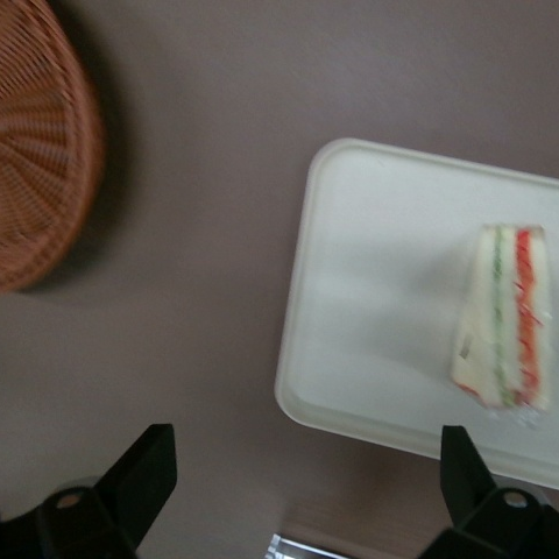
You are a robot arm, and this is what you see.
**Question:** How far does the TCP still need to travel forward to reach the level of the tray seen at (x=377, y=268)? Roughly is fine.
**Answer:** 24 cm

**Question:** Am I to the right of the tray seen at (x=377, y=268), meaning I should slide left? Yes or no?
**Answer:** no

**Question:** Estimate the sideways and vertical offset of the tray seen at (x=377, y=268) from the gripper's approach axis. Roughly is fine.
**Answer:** right 4 cm, up 3 cm

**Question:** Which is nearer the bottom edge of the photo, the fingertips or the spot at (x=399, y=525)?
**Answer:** the spot at (x=399, y=525)

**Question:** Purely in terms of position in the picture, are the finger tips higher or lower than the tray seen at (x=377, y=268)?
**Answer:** lower

